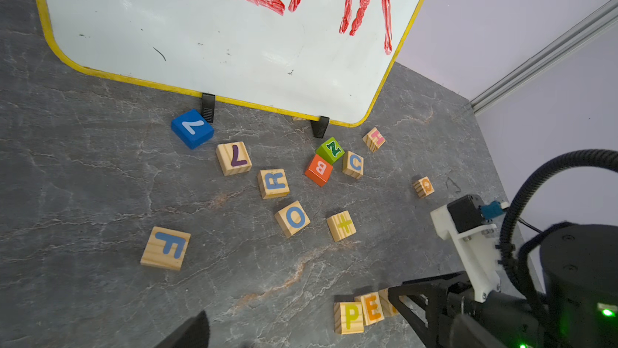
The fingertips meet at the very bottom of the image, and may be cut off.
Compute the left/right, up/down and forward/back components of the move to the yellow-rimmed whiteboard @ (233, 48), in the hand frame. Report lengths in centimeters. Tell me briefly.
Estimate: 9.5 cm left, 9.5 cm up and 23.9 cm forward.
